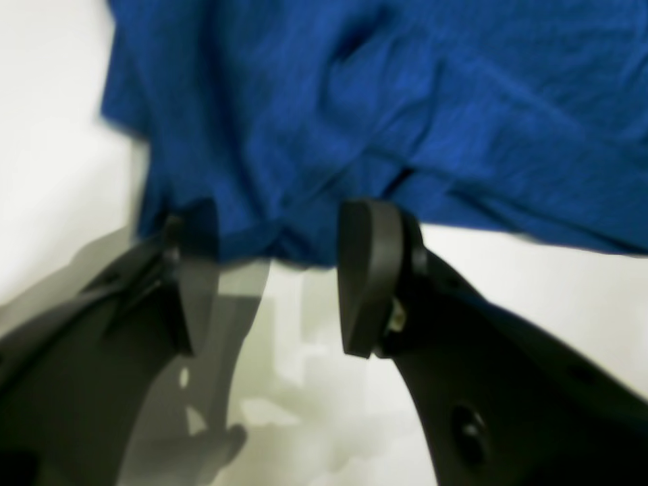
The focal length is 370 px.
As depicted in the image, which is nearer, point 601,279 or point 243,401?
point 243,401

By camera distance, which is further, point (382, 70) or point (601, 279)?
point (601, 279)

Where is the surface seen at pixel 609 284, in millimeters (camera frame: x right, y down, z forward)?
(212, 31, 292)

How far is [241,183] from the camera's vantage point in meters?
0.13

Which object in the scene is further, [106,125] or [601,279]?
[601,279]

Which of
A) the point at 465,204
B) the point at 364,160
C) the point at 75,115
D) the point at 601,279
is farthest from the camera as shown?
the point at 601,279

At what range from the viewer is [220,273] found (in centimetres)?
13.9

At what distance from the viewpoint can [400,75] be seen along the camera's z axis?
5.54 inches

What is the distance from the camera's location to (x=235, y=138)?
124mm

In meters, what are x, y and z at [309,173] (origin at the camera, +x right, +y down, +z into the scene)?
(-0.006, -0.025, 0.133)

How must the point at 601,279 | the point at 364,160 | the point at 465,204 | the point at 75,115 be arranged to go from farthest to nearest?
the point at 601,279 → the point at 465,204 → the point at 364,160 → the point at 75,115

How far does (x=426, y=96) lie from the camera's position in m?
0.15

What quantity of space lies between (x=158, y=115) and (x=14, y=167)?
0.152 feet

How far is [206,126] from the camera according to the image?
0.403 feet

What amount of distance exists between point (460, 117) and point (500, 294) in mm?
112

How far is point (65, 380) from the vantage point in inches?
2.21

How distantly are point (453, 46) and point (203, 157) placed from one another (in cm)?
12.3

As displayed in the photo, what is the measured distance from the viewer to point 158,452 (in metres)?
0.13

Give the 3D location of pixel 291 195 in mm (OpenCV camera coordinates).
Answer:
(-12, -17, 133)

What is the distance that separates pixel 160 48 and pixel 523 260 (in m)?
0.23

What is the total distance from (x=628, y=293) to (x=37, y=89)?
15.55 inches

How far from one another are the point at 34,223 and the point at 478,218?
19.8cm

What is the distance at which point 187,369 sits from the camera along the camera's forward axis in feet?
0.43
